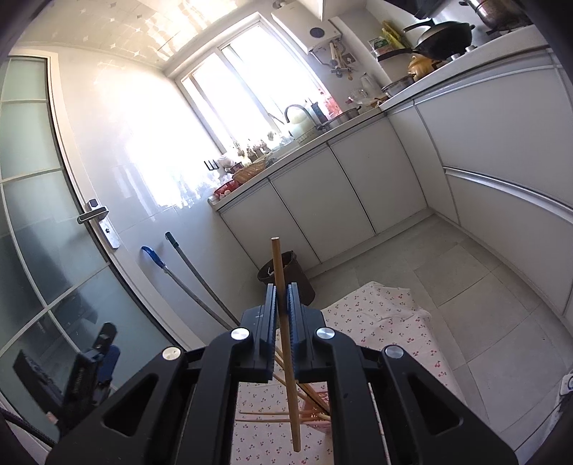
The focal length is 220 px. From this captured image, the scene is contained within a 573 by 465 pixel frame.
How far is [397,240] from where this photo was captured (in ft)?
4.13

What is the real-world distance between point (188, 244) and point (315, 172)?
786 mm

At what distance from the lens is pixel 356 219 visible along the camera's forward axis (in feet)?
4.22

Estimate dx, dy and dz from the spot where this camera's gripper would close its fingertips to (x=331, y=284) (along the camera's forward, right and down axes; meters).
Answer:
(1.183, 0.298, 0.257)

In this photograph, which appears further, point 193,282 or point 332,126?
point 332,126

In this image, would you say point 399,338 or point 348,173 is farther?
point 348,173

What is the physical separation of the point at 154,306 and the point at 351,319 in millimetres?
592

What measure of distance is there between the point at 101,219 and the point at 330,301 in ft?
3.71

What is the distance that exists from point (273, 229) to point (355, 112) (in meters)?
0.93

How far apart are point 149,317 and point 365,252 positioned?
126.3 cm

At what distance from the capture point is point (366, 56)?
112.5 cm

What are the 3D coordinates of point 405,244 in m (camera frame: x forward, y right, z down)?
(1.181, 0.732, 0.044)

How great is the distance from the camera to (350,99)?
1.33m

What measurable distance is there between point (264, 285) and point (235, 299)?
35.1 cm

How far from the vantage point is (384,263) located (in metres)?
1.17

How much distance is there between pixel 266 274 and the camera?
4.295ft

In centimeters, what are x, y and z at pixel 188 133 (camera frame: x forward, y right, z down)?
(151.8, -75.4, -82.7)

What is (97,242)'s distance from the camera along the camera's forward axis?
1.538ft

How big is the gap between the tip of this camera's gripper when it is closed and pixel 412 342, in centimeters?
45.8

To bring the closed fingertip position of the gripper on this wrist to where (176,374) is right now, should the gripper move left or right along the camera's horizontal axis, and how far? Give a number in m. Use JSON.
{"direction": "left", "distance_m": 0.033}

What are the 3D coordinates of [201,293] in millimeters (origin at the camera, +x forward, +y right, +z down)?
(924, -366, 255)

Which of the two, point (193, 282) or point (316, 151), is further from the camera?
point (316, 151)

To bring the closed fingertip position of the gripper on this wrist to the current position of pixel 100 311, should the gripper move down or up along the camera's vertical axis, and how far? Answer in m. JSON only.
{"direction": "down", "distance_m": 0.157}

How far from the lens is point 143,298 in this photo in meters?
0.54

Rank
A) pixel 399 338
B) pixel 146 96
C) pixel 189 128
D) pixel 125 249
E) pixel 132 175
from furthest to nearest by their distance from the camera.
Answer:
pixel 189 128 > pixel 146 96 > pixel 132 175 > pixel 125 249 > pixel 399 338

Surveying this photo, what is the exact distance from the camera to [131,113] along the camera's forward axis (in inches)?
36.94

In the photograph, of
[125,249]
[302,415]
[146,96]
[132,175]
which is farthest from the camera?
[146,96]
